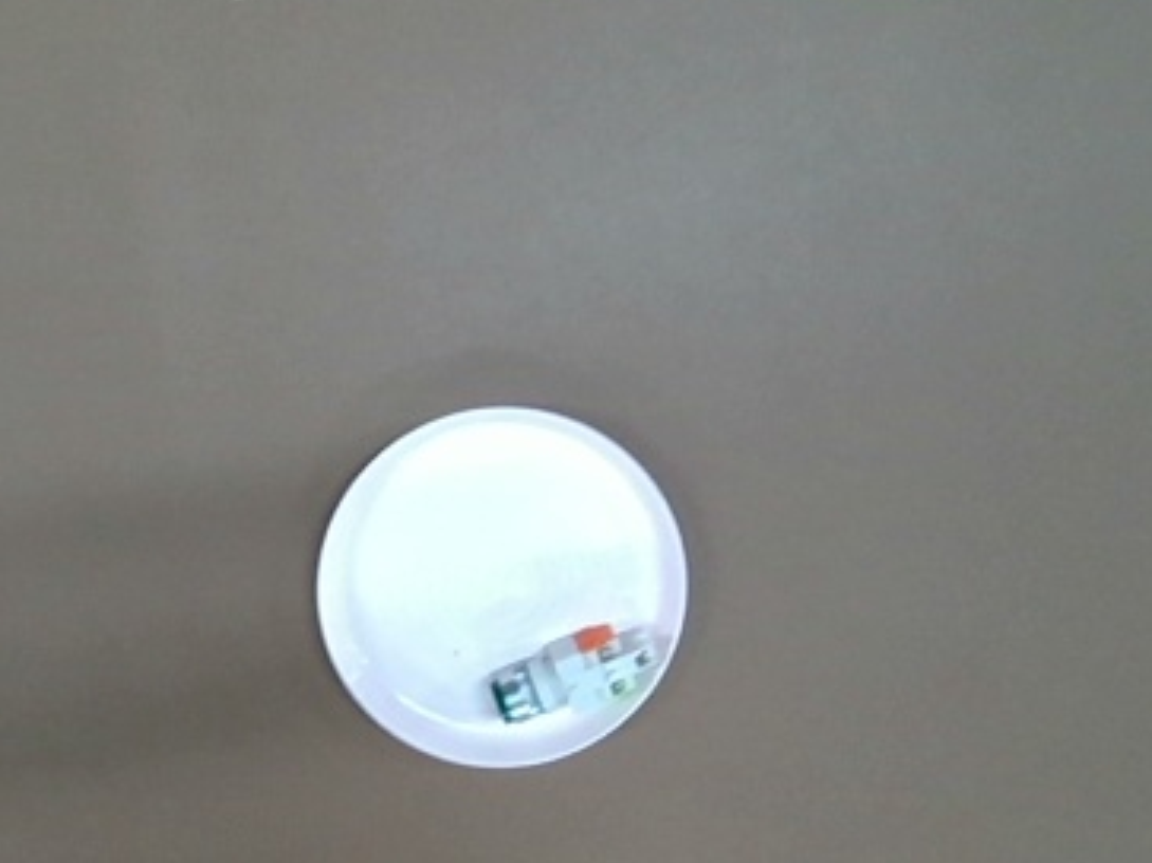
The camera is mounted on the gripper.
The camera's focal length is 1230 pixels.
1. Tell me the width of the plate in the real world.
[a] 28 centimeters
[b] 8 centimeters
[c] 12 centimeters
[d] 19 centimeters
d
